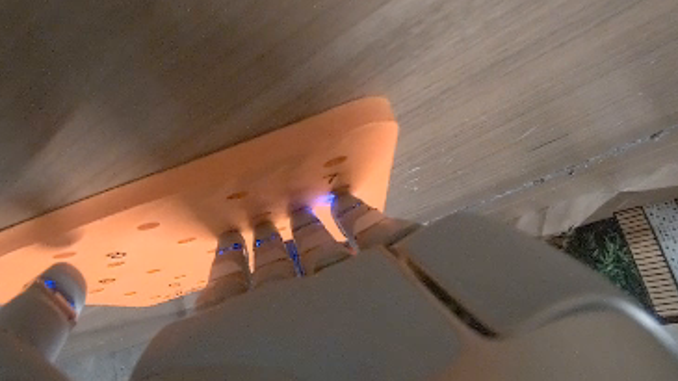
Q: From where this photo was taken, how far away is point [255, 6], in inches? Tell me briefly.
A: From the viewpoint of this photo, point [255, 6] is 2.3 inches away.
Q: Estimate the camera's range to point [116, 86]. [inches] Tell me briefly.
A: Point [116, 86] appears at a camera distance of 2.4 inches.
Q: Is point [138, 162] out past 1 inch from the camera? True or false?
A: true
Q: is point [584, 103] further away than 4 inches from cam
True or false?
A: true
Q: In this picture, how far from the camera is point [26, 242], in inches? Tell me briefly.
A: Measured from the camera, point [26, 242] is 3.5 inches away.
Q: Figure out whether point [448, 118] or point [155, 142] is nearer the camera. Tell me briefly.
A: Between point [155, 142] and point [448, 118], the one more in the foreground is point [155, 142].
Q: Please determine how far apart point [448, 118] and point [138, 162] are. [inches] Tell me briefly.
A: The estimated distance from point [138, 162] to point [448, 118] is 3.2 inches.
